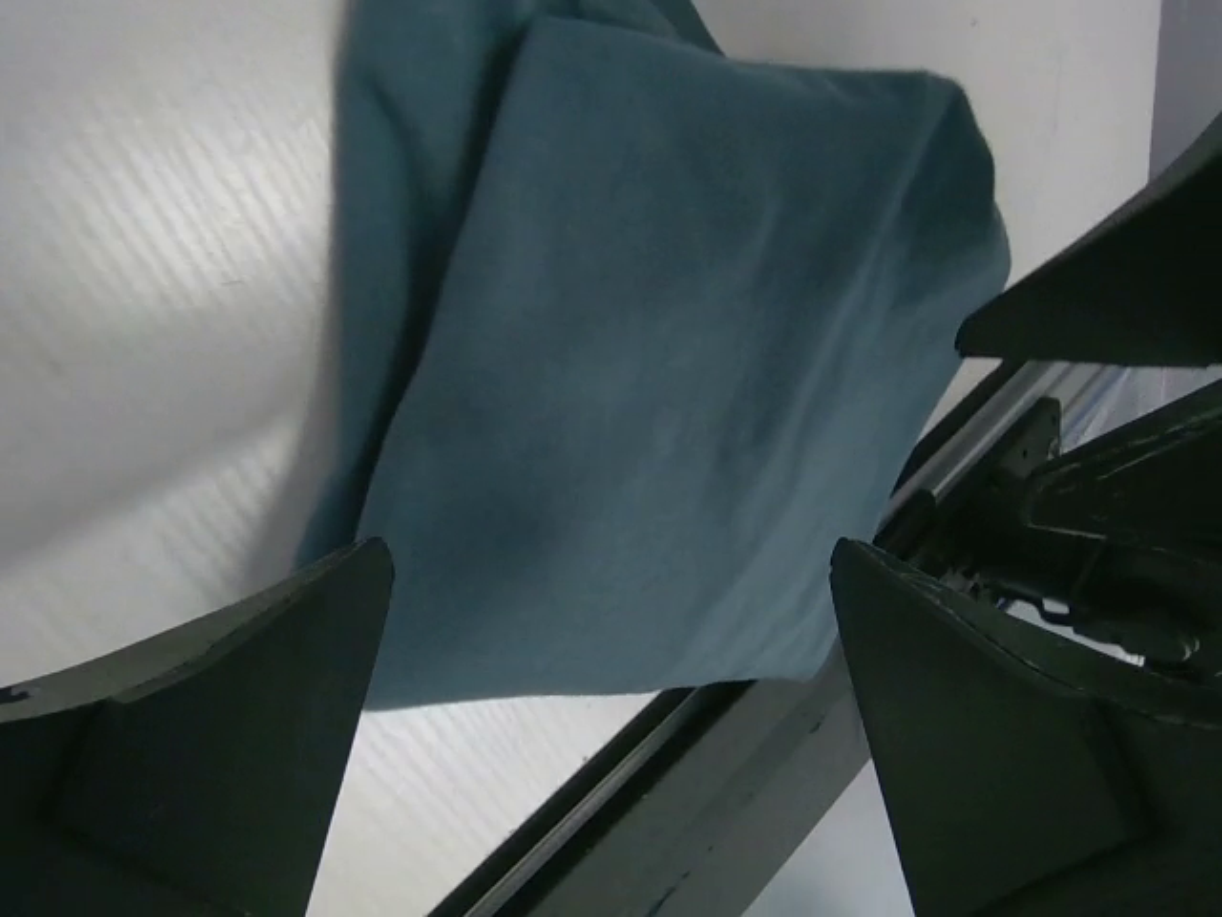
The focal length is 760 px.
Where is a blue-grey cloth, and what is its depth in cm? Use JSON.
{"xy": [718, 262], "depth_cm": 22.8}
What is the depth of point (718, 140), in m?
0.216
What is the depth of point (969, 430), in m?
0.407
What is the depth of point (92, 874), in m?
0.069
